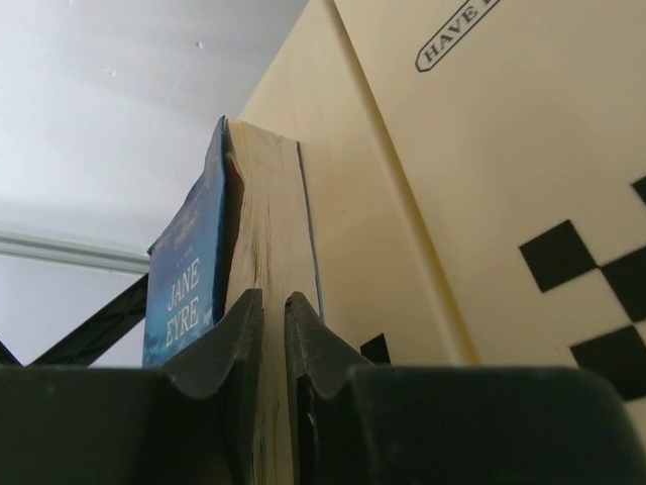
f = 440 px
depth of the surface at (453, 97): 12.9 cm
farther one between the surface at (283, 455) and the surface at (50, 203): the surface at (50, 203)
estimated 3D distance, the surface at (283, 455) to the surface at (58, 276): 67.4 cm
deeper of the surface at (549, 234) and the surface at (122, 448): the surface at (549, 234)
measured depth of the surface at (329, 364): 8.4 cm
estimated depth of the surface at (58, 276): 66.1 cm
est. distance the surface at (453, 97) to the surface at (122, 448): 12.4 cm
